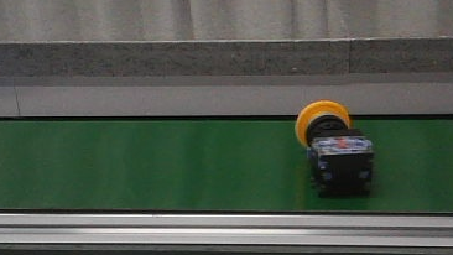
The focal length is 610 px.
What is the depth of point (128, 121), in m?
0.48
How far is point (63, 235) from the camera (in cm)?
37.1
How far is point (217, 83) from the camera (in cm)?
68.7
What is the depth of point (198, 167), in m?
0.41
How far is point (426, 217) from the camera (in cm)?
35.2
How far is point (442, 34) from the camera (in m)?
0.64
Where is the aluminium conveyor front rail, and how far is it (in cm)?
(57, 230), 36.9 cm
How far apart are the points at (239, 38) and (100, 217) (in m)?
0.34
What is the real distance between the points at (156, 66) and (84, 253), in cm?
28.1
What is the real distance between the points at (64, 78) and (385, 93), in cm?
36.0
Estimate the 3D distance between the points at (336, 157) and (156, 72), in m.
0.36
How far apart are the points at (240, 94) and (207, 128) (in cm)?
22.1
